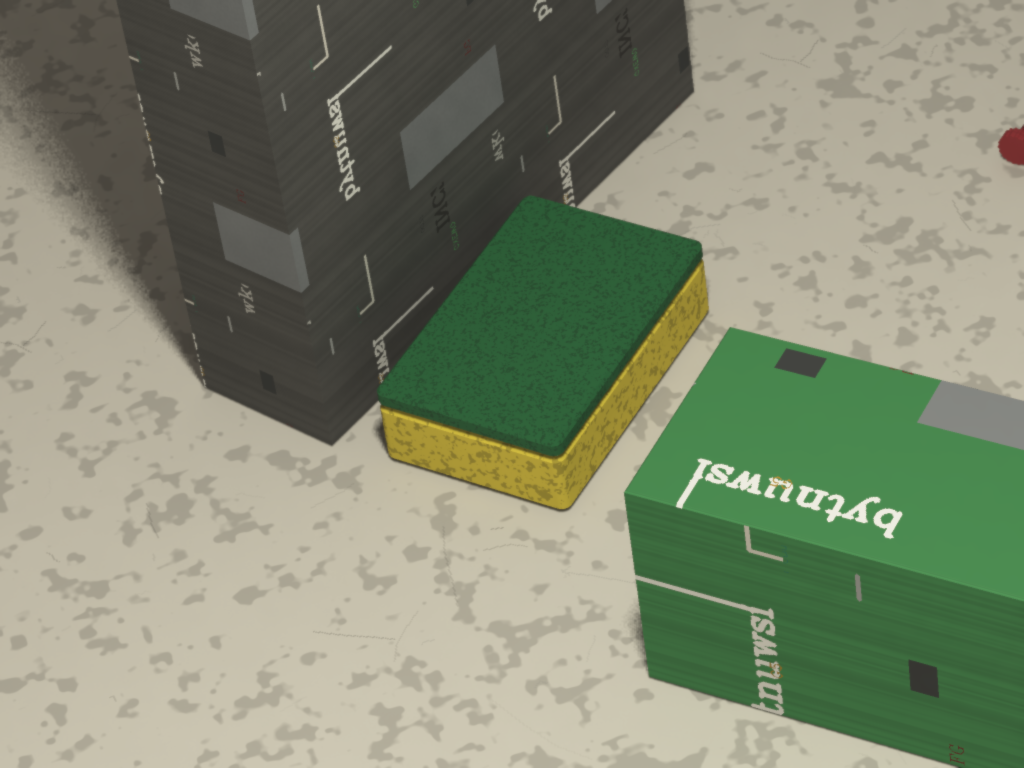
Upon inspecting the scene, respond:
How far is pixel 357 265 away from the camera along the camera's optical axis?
127.4 cm

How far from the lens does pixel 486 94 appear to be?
4.261ft

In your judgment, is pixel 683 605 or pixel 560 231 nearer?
pixel 683 605

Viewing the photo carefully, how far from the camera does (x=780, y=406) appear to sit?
117.8cm

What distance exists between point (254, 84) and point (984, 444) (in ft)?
0.763

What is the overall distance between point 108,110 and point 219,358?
0.517 ft

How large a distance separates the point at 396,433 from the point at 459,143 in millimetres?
93

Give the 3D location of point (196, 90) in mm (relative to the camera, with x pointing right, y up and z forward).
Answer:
(-92, 86, 1221)

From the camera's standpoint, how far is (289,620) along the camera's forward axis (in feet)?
4.094

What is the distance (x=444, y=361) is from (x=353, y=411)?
40mm

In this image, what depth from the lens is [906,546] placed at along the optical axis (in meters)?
1.133

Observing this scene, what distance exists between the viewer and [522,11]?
1299mm

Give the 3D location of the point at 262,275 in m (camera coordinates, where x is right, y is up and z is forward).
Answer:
(-0.075, 0.033, 1.262)

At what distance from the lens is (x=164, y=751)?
1.216 meters

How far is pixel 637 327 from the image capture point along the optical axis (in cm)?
127.9

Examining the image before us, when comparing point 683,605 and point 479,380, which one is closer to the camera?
point 683,605

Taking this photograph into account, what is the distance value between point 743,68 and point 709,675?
0.283 metres

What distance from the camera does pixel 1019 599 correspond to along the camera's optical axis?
1116 millimetres

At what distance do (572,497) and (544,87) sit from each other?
0.141 metres

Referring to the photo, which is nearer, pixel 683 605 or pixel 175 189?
pixel 683 605

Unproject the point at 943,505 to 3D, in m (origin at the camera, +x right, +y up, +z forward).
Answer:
(0.118, -0.033, 1.143)
